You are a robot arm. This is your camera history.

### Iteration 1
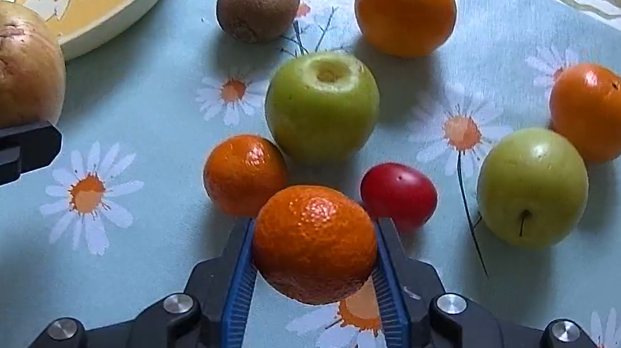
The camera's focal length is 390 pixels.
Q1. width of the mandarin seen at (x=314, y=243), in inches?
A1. 1.4 in


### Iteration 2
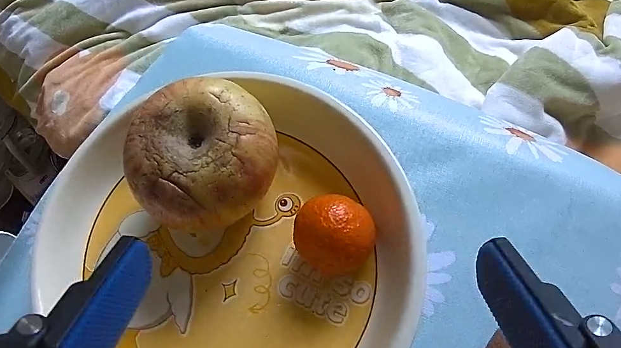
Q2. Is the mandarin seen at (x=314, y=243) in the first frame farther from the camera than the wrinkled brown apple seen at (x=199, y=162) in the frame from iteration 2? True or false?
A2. false

